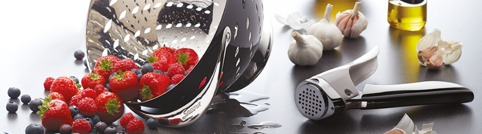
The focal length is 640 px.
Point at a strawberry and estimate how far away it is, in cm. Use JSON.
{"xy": [54, 114], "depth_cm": 63.2}
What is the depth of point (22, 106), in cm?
70.0
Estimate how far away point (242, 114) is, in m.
0.68
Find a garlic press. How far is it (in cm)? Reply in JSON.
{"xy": [346, 96], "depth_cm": 63.3}
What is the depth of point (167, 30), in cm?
79.2
